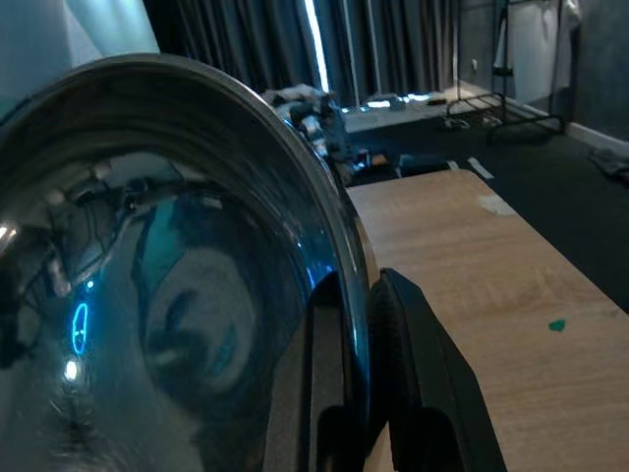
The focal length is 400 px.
The camera sees the spot at pixel (472,175) at a depth of 56.8 cm.
Looking at the spot at pixel (533,282) and the spot at pixel (419,236), the camera sits closer to the spot at pixel (533,282).
Of the spot at pixel (488,248) and the spot at pixel (437,184), nearest the camera position is the spot at pixel (488,248).
A string stretched from the spot at pixel (533,282) to the spot at pixel (437,184) would measure 24.5 cm.
The spot at pixel (614,325) has a depth from the camera of 28.7 cm.
Looking through the camera, the spot at pixel (437,267) is about 39.0 cm away.
